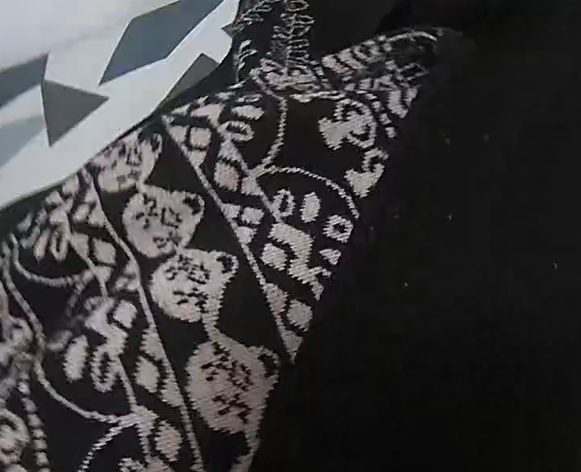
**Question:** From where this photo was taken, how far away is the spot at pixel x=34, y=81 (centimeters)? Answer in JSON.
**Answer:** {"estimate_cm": 51.9}

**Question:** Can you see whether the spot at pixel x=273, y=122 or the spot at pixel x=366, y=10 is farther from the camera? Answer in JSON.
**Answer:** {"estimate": "spot at pixel x=366, y=10"}

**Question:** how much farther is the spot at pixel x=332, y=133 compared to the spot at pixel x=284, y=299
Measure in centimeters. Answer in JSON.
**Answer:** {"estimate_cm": 3.3}

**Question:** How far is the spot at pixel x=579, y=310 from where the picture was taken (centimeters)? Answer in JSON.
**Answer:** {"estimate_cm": 17.2}

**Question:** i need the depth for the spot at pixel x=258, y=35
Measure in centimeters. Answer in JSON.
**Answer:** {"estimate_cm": 29.7}

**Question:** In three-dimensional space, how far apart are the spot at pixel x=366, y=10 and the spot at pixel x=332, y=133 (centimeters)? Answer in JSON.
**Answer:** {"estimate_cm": 10.5}

